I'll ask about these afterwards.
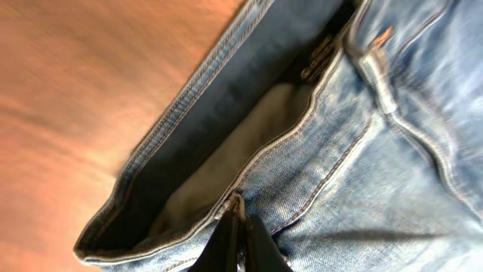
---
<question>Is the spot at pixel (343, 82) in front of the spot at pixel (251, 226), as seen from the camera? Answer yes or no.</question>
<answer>No.</answer>
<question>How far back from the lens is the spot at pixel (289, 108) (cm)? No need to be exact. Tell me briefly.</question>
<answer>Depth: 15 cm.</answer>
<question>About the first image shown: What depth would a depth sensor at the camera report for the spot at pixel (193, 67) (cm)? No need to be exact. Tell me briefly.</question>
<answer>Close to 14 cm.</answer>
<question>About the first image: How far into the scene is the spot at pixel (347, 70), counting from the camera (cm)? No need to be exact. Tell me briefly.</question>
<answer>Approximately 14 cm.</answer>
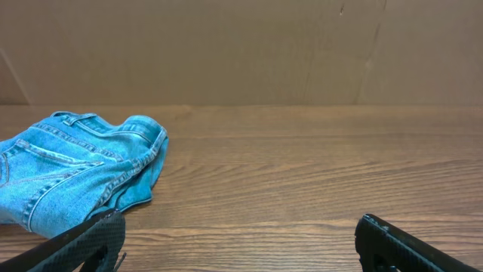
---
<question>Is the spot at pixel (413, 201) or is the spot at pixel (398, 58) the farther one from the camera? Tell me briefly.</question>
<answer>The spot at pixel (398, 58) is further.</answer>
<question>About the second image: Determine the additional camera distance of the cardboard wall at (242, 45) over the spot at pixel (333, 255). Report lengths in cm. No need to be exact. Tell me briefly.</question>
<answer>About 28 cm further away.</answer>
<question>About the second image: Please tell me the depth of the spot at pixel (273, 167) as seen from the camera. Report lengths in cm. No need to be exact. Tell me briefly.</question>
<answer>About 41 cm from the camera.</answer>
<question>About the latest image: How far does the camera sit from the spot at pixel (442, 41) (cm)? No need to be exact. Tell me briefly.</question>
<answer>About 58 cm.</answer>
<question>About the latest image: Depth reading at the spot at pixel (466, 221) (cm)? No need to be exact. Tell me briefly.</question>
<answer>I'd say 32 cm.</answer>
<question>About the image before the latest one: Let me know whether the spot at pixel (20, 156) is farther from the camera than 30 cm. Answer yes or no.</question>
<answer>No.</answer>
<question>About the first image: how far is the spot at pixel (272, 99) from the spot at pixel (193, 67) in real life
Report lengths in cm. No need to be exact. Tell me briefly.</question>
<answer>Around 5 cm, point to point.</answer>
